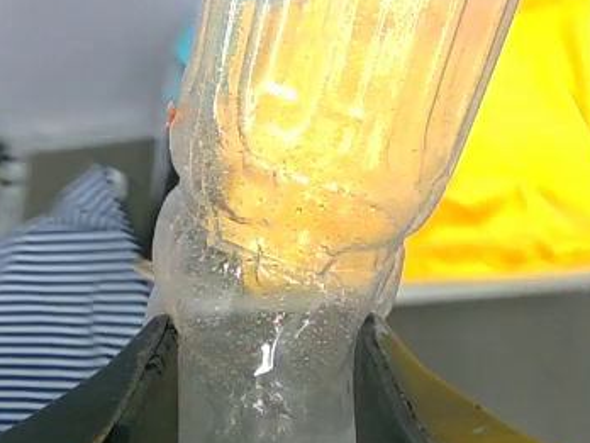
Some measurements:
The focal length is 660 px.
Quick one: pixel (107,209) nearer the lens than pixel (524,33)? (Y/N) N
Distance of pixel (105,46) from the lens, in inches? 23.7
What depth does the camera see pixel (460,119) at, in inches? 5.1
Work out which of pixel (280,211) and pixel (480,304) is closer to the camera. pixel (280,211)
